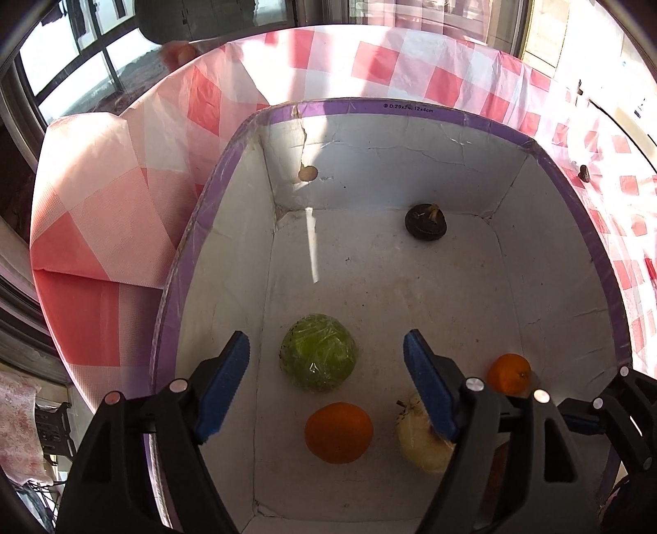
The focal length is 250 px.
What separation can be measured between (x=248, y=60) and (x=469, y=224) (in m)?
0.318

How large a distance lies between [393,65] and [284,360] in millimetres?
362

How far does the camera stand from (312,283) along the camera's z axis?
0.222 meters

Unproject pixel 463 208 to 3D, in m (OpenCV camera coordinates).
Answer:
(0.148, -0.068, 0.241)

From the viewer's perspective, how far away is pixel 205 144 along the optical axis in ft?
0.583

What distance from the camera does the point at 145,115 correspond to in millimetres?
94

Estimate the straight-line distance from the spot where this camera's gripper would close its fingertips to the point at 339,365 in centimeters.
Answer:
4.8

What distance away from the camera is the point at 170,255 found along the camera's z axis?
10.9cm

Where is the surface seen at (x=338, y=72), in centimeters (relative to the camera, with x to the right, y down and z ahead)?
(1.4, -24.9, 24.8)

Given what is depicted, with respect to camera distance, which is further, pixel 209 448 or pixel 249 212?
pixel 249 212

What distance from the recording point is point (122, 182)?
0.080 meters

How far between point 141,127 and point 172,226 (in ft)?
0.199

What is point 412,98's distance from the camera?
28.6cm

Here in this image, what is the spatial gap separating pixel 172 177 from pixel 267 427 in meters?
0.188

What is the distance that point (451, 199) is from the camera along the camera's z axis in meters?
0.233

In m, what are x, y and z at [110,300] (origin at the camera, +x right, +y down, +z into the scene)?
(-0.091, 0.013, 0.077)

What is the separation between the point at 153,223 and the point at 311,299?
14.3cm

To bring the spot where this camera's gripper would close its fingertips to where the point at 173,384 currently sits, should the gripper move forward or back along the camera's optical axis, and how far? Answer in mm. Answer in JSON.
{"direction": "back", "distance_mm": 61}

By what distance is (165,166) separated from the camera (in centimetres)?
11.5

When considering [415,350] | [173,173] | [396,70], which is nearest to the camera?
[415,350]

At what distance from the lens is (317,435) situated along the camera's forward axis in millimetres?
135

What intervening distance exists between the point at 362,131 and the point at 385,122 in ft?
0.066

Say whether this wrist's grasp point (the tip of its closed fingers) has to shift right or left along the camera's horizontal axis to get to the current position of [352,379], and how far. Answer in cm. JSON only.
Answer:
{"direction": "right", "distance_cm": 2.0}

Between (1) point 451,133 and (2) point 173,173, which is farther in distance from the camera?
(1) point 451,133

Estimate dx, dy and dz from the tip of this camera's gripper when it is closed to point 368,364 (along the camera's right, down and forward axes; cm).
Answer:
(3.3, 3.9, 5.8)

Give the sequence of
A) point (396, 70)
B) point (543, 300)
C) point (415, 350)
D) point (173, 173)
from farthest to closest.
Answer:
point (396, 70), point (543, 300), point (173, 173), point (415, 350)

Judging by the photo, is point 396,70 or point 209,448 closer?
point 209,448
